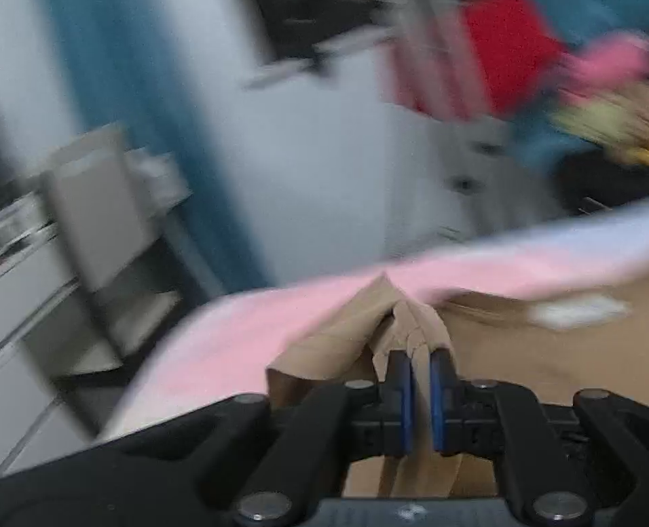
[request] Which lies at the greater depth: pixel <58, 184> or pixel <39, 28>?
[reply] Between pixel <58, 184> and pixel <39, 28>, the more distant from the lens is pixel <39, 28>.
[request] Need depth of pixel <156, 222> from the camera. (in meters)
[reply] Measured from the camera, pixel <156, 222> is 1.39 meters away.
[request] What distance is there between pixel <171, 24> and pixel <275, 153>? (in meters)
[reply] Between pixel <171, 24> and pixel <275, 153>, the distance is 0.59 meters.
[request] Which of these two is further from the camera: pixel <108, 257>, pixel <171, 24>?
[reply] For pixel <108, 257> versus pixel <171, 24>, the deeper object is pixel <171, 24>.
[request] Could you tell me how far apart pixel <327, 0> and pixel <58, 184> really are? (in meters)
[reply] Between pixel <327, 0> and pixel <58, 184>, the distance is 1.00 meters.
